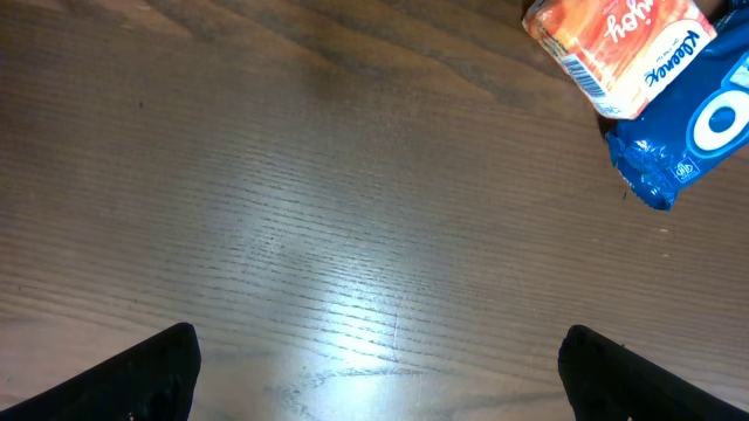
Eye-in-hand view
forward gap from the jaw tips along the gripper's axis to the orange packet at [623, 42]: 0.122 meters
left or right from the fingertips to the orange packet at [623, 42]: Right
